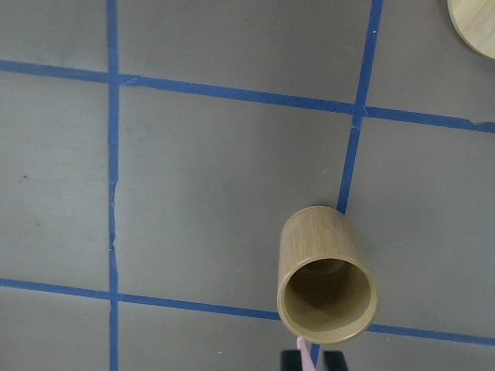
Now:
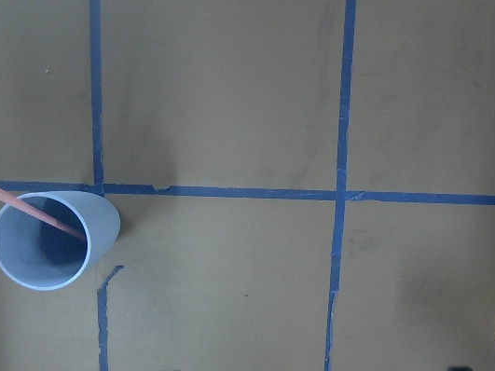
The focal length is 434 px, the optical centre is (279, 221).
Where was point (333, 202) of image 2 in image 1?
[106, 85]
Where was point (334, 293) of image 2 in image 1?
[114, 183]
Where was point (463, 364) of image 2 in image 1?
[247, 267]
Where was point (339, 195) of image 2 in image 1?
[112, 77]
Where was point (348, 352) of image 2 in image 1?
[131, 244]
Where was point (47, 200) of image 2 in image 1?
out of view
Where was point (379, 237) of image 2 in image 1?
[157, 128]
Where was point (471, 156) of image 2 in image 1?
[254, 46]
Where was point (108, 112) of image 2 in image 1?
out of view
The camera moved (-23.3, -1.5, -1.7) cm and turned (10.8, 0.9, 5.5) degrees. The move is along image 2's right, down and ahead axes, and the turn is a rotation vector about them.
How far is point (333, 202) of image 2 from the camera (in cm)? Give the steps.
Match in image 1: (106, 85)
Lens distortion: small
Without the rotation = (106, 85) rotated by (-10.8, -0.9, -5.5) degrees = (96, 187)
Disparity in x = 96 - 333 = -237 px
Pixels from centre = 96 - 279 = -183 px
Depth = (focal length × move right - pixels from centre × move ahead) / disparity = (434 × (-23.3) - (-183) × (-1.7)) / (-237) = (-10112.2 - 311.1) / (-237) = -10423.3 / (-237) = 44.0 cm
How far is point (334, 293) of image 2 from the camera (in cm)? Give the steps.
Match in image 1: (114, 183)
Lens distortion: small
Without the rotation = (114, 183) rotated by (-10.8, -0.9, -5.5) degrees = (106, 282)
Disparity in x = 106 - 334 = -228 px
Pixels from centre = 106 - 279 = -173 px
Depth = (focal length × move right - pixels from centre × move ahead) / disparity = (434 × (-23.3) - (-173) × (-1.7)) / (-228) = (-10112.2 - 294.1) / (-228) = -10406.3 / (-228) = 45.6 cm
